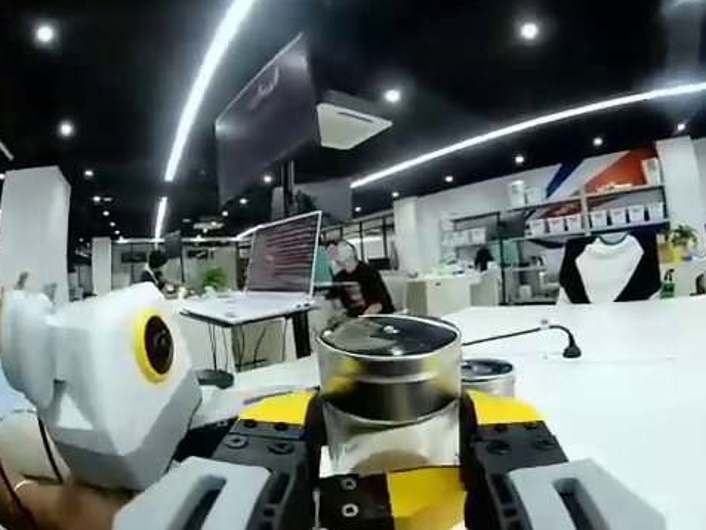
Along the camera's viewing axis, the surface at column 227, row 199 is 1.05 metres out.
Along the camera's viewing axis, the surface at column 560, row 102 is 3.00 metres out.
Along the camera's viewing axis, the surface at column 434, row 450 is 0.10 metres out.
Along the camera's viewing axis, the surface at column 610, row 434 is 0.20 metres out.
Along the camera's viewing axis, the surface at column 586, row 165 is 4.00 metres out.
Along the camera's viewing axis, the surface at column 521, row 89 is 2.87 metres out.
